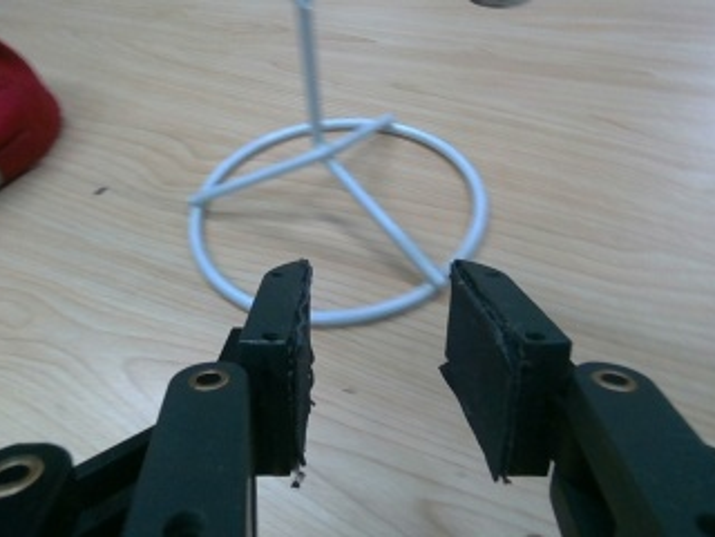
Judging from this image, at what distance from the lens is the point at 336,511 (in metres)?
0.142

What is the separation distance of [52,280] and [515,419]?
0.681 feet

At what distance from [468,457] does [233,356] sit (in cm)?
9.9

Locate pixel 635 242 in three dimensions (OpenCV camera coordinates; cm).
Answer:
(11.3, -1.1, 20.2)

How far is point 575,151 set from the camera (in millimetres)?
245

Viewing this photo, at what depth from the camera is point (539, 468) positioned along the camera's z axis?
0.258 feet

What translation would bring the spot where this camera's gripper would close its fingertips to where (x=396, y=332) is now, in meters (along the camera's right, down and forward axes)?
(0.010, 0.017, 0.068)

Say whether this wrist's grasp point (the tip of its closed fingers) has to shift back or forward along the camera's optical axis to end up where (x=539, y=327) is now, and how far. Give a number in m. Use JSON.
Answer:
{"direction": "back", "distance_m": 0.036}

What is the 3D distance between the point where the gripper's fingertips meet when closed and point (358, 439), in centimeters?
6.4

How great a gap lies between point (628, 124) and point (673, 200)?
6.0cm

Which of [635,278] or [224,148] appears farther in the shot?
[224,148]

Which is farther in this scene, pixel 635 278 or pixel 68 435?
pixel 635 278

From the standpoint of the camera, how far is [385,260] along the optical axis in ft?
0.672

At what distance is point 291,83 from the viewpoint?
0.309m

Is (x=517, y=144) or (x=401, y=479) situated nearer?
(x=401, y=479)

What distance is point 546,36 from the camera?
0.327 meters

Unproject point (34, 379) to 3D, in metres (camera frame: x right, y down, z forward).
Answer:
(-0.121, 0.041, 0.176)

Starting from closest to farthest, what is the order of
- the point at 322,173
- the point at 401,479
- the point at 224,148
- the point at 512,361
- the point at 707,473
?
the point at 707,473, the point at 512,361, the point at 401,479, the point at 322,173, the point at 224,148

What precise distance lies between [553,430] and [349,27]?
0.350 meters

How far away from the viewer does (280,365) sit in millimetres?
73

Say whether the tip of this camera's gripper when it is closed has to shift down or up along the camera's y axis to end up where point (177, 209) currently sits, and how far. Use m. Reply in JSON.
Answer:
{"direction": "up", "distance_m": 0.035}

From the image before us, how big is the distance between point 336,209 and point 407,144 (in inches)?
2.36

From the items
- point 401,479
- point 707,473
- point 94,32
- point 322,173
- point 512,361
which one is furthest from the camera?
point 94,32

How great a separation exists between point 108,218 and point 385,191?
0.447 feet

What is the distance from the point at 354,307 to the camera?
189 mm

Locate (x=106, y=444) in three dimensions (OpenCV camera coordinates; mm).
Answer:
(-84, 58, 158)

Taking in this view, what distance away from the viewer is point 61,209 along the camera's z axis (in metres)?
0.240
